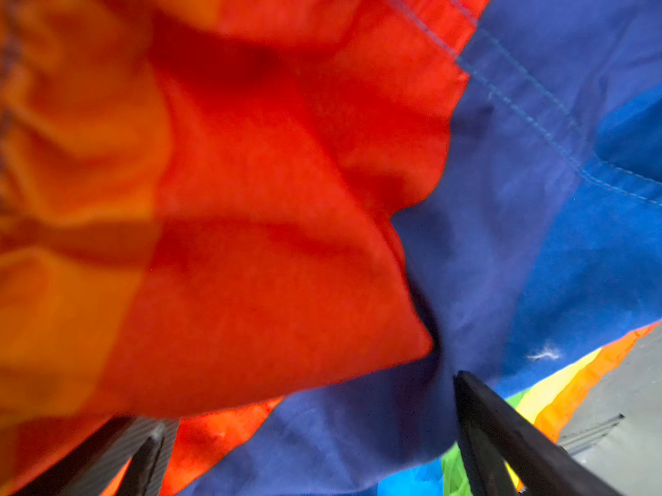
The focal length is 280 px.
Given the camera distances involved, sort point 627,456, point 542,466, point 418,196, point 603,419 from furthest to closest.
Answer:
point 627,456
point 603,419
point 418,196
point 542,466

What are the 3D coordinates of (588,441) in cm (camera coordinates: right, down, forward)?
(44.6, 31.4, 52.3)

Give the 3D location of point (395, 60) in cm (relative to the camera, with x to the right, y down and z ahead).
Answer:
(1.6, -4.4, 6.9)

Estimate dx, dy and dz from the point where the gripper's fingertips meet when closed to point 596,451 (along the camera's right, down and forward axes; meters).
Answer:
(0.534, 0.333, 0.506)

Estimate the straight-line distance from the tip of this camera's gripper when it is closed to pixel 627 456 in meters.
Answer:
0.794

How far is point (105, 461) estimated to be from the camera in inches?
2.47

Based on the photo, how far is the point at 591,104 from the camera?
0.088 meters

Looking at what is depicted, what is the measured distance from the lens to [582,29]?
0.074 meters

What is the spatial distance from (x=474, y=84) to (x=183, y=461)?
0.157 meters

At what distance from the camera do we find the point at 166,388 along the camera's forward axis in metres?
0.073

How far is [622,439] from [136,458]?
0.828m

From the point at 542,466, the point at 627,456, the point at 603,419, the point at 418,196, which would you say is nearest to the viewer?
the point at 542,466

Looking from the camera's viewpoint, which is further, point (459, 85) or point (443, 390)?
point (443, 390)

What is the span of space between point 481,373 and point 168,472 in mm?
130

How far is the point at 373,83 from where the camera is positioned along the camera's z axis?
0.236 ft

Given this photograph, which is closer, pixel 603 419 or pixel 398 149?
pixel 398 149

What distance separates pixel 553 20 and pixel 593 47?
0.017 meters

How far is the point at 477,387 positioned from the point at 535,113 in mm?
78

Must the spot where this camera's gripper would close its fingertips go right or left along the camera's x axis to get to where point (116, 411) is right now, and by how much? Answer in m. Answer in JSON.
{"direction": "left", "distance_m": 0.050}

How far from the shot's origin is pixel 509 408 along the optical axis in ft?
0.265

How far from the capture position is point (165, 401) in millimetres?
74

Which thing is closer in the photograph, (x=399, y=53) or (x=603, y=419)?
(x=399, y=53)

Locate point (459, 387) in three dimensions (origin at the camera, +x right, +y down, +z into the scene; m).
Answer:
(0.041, 0.041, 0.093)

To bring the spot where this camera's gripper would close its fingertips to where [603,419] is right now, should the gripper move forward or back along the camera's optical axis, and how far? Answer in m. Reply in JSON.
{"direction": "forward", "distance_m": 0.397}

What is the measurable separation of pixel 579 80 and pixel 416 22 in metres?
0.054

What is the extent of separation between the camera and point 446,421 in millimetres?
101

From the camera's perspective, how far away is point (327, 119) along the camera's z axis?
74mm
